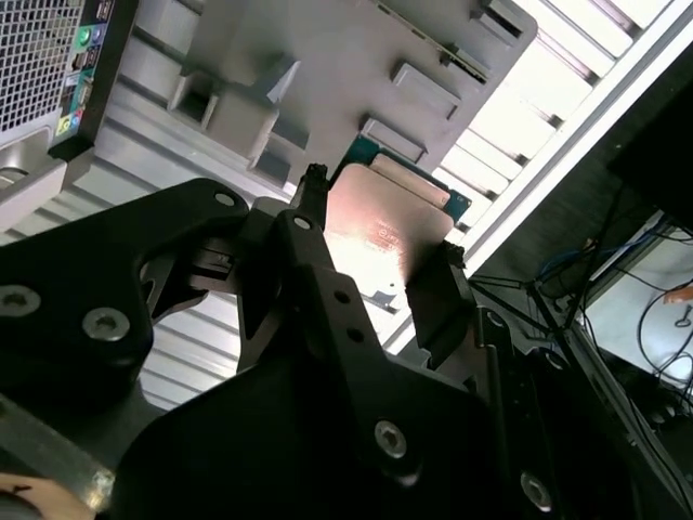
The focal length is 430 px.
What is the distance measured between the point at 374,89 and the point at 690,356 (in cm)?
169.9

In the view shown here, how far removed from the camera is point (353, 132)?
357mm

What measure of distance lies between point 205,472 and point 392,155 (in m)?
0.106

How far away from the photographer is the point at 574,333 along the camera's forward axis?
1.136 meters

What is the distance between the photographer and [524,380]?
0.092m

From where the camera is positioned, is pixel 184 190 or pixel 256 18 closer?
pixel 184 190

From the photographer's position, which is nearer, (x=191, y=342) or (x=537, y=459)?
(x=537, y=459)

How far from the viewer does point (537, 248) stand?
4.629ft

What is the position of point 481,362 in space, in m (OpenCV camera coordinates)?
(0.031, 0.024, 0.098)

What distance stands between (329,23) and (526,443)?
31.9 cm

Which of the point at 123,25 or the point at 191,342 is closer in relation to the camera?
the point at 123,25

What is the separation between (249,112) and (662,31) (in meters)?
0.319

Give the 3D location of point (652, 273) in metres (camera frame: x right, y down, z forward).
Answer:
(0.925, 0.047, 1.277)

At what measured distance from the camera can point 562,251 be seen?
1414mm

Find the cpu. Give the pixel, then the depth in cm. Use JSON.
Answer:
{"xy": [381, 222], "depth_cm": 14.8}

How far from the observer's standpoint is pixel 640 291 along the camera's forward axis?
1317mm

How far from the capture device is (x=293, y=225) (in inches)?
4.23

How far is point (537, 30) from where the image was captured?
1.031 feet
